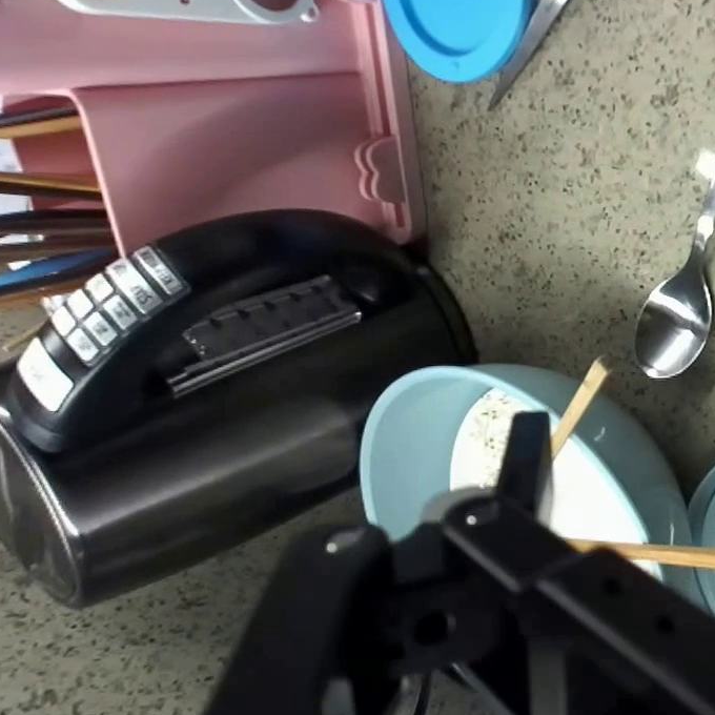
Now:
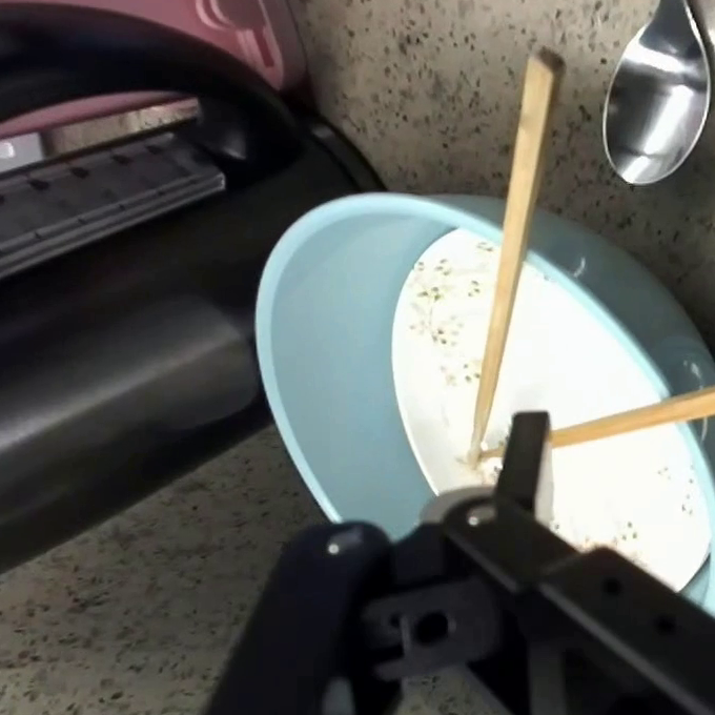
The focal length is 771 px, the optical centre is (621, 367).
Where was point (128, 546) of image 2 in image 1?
[226, 563]
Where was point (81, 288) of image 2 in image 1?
[256, 387]
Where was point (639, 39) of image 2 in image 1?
[665, 287]
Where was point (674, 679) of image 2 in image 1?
on the gripper
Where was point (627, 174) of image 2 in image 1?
[645, 368]
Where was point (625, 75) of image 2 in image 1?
[654, 307]
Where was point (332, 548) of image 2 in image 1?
on the gripper
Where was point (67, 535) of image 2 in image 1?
[208, 557]
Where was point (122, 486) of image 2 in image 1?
[250, 526]
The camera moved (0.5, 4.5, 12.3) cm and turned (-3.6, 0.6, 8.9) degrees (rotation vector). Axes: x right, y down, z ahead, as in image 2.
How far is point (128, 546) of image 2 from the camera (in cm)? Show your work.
Same point in image 1: (226, 563)
Lens distortion: small
Without the rotation = (226, 563) rotated by (3.6, -0.6, -8.9) degrees = (253, 572)
Disparity in x = 253 - 128 = 125 px
Pixels from centre = 253 - 621 = -368 px
Depth = (focal length × move right - pixels from centre × move ahead) / disparity = (771 × 0.5 - (-368) × 12.3) / 125 = (385.5 - (-4526.4)) / 125 = 4911.9 / 125 = 39.3 cm
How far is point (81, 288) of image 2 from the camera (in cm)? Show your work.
Same point in image 1: (256, 387)
Lens distortion: small
Without the rotation = (256, 387) rotated by (3.6, -0.6, -8.9) degrees = (251, 396)
Disparity in x = 251 - 81 = 170 px
Pixels from centre = 251 - 621 = -370 px
Depth = (focal length × move right - pixels from centre × move ahead) / disparity = (771 × 0.5 - (-370) × 12.3) / 170 = (385.5 - (-4551)) / 170 = 4936.5 / 170 = 29.0 cm
